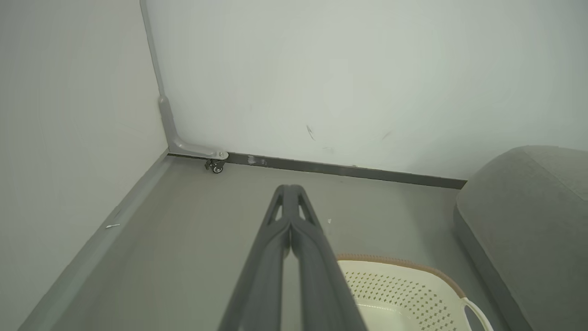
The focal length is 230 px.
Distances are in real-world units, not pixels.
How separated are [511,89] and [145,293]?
3.695 feet

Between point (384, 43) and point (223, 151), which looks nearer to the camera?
point (384, 43)

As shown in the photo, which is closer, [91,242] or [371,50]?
[91,242]

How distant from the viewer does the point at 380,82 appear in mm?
663

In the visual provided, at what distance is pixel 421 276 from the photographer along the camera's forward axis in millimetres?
438

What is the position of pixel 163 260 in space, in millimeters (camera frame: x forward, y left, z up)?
(539, 317, -246)

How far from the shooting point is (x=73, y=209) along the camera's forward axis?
0.427 metres

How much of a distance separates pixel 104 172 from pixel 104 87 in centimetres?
19.1

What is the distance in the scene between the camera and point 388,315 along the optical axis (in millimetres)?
479

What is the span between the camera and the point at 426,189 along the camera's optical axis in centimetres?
87.0

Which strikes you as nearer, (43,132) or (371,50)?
(43,132)

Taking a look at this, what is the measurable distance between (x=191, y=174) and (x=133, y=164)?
0.684ft

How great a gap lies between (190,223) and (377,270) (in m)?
0.498

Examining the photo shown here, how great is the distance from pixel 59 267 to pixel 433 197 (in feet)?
3.516

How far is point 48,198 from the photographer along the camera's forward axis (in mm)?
374

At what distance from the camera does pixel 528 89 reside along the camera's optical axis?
64.4 cm

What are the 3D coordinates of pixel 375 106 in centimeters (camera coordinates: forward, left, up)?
(70.8, -26.3, 16.9)

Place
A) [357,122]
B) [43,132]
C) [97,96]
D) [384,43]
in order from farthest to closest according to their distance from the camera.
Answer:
[357,122]
[384,43]
[97,96]
[43,132]

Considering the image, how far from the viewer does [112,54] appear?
47.9 centimetres

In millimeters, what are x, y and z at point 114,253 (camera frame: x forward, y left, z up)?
(536, 441, -232)

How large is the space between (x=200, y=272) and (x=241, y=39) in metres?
0.608

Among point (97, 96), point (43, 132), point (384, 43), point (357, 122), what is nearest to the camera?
point (43, 132)

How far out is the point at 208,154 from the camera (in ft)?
2.521
